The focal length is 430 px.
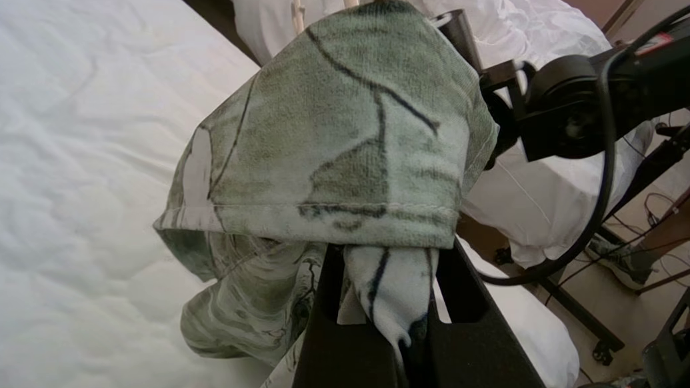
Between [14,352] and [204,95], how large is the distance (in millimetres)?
439

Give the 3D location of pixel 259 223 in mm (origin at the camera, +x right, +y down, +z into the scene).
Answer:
(-21, 7, 103)

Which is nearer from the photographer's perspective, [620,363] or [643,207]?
[620,363]

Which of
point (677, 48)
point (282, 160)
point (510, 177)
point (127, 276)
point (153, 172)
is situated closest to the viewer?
point (282, 160)

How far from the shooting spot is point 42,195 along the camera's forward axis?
48.8 centimetres

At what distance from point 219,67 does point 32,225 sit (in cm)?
40.3

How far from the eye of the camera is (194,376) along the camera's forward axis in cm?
40.7

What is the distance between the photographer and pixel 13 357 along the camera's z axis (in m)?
0.37

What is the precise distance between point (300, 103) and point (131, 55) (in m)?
0.71

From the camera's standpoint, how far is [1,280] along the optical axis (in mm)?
415

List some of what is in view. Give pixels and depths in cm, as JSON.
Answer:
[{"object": "bed", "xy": [51, 168], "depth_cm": 51.5}]

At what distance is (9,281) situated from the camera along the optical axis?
41.7 centimetres

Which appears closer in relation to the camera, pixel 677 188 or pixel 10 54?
pixel 10 54

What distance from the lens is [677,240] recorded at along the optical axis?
156.0 centimetres

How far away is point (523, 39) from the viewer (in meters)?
1.12

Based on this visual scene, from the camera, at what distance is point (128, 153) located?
567 millimetres

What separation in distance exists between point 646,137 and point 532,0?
0.54m

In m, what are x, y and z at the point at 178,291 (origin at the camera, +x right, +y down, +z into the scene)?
(-0.179, 0.105, 0.456)
